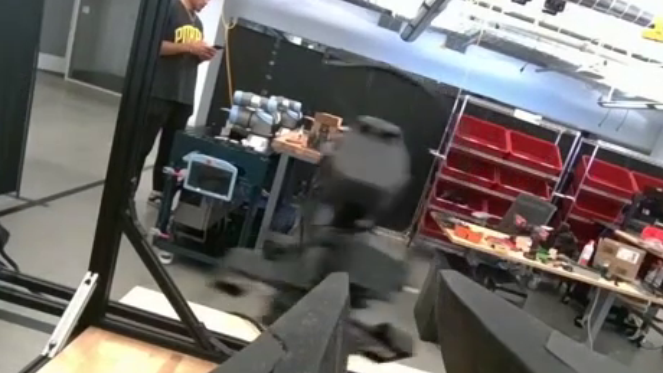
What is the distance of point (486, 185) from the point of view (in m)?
4.642

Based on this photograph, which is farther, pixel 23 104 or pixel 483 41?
pixel 483 41

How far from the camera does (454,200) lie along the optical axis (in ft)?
15.428

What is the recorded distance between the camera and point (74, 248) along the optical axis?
2871mm

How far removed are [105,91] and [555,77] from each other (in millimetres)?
4937

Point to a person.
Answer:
(182,49)

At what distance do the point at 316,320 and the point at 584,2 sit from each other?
4.837 meters

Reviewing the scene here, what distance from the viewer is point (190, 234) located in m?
3.161

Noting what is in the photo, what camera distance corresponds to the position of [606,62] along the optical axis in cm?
486.1

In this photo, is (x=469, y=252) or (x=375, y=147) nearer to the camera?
(x=375, y=147)

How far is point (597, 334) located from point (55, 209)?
173.75 inches

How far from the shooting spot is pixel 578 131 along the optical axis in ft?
16.145

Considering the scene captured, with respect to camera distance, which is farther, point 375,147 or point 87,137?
point 87,137

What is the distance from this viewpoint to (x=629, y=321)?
4.150m

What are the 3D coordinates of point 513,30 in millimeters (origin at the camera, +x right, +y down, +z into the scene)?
(1899, -1615, 4854)

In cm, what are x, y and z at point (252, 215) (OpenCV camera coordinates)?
(-52.4, 19.7, 312.8)

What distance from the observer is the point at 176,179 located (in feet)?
9.810

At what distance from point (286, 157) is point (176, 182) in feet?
2.360
